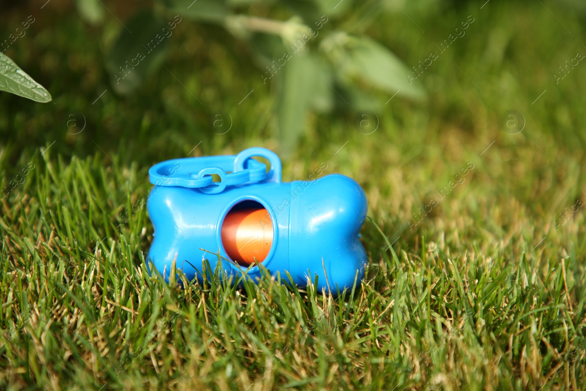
- How about the bone-shaped dog waste bag holder located at (256, 221), does it exceed 2 cm across? Return a boolean.
- True
- How far should the jaws open to grab the blurred green leaf located at (301, 96)? Use a full sentence.
- For the blurred green leaf located at (301, 96), the width is 3 cm.
- wondering how long the bone-shaped dog waste bag holder located at (256, 221) is
Use a full sentence.
- Measured along its longest side, the bone-shaped dog waste bag holder located at (256, 221) is about 8 cm.
- How long is the blurred green leaf located at (301, 96) at its longest point? Use a full sentence.
- Judging from the image, the blurred green leaf located at (301, 96) is about 5 cm long.
- What distance is the bone-shaped dog waste bag holder located at (256, 221) from the camera at? Use a full sentence.
- Looking through the camera, the bone-shaped dog waste bag holder located at (256, 221) is about 29 cm away.
